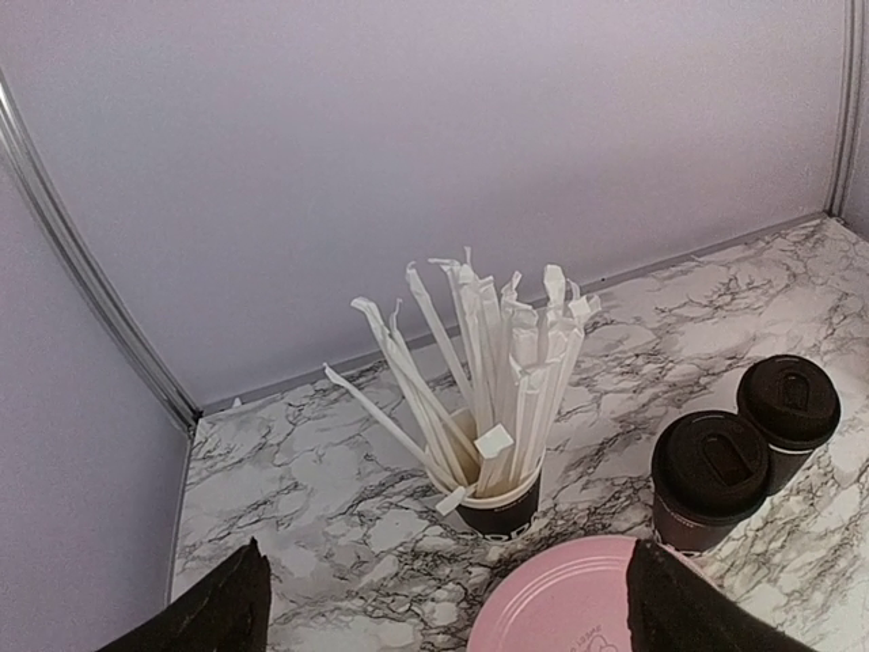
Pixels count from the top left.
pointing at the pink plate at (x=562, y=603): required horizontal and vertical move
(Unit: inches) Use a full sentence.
Pointing the fingers straight at the pink plate calls for a shift of 3.6 in right and 9.2 in down.

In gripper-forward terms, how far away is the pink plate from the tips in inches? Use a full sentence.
Counting only the direction the gripper points, the pink plate is ahead of the jaw tips by 5.2 in.

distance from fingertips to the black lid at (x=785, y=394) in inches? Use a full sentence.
The gap from the gripper tips to the black lid at (x=785, y=394) is around 12.2 in.

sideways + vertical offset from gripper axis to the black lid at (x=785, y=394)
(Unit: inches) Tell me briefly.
Move the gripper 9.9 in right and 2.6 in down.

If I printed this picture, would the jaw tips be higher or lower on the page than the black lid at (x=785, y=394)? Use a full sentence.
The jaw tips are lower in the picture.

